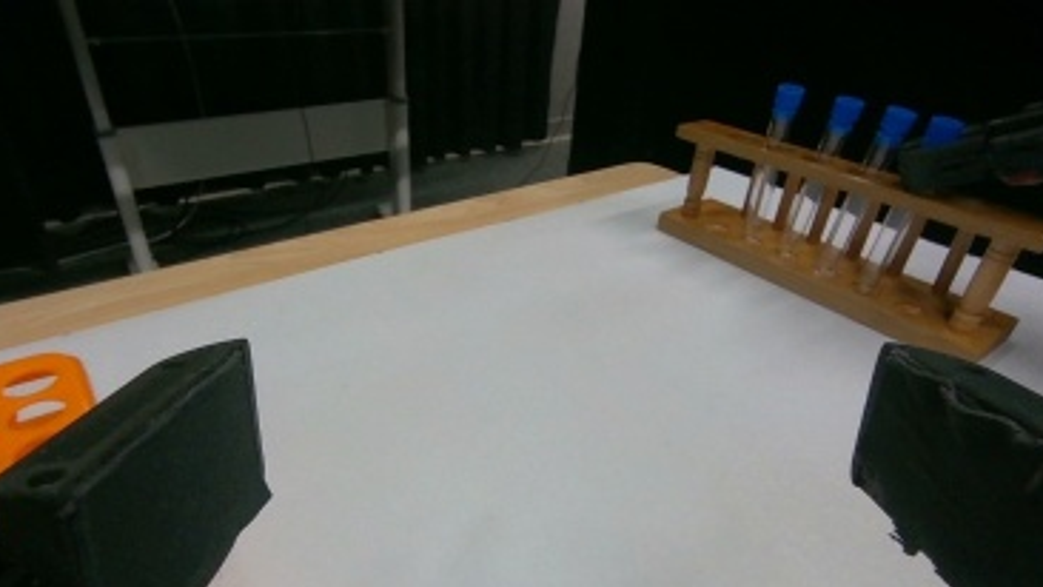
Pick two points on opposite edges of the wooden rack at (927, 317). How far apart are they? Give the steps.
Actual span: about 21.4 cm
Edges: (688, 196), (997, 287)
Span in the image = sqrt((997 - 688)^2 + (287 - 196)^2) = 322 px
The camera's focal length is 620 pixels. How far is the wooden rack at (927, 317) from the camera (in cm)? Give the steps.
Depth = focal length * actual span / span in the image = 620 * 21.4 / 322 = 41.2 cm
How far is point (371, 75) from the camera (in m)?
2.04
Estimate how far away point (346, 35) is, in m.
1.92
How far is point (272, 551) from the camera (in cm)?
23.7
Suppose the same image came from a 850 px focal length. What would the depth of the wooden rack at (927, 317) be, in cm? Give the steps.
Depth = focal length * actual span / span in the image = 850 * 21.4 / 322 = 56.5 cm
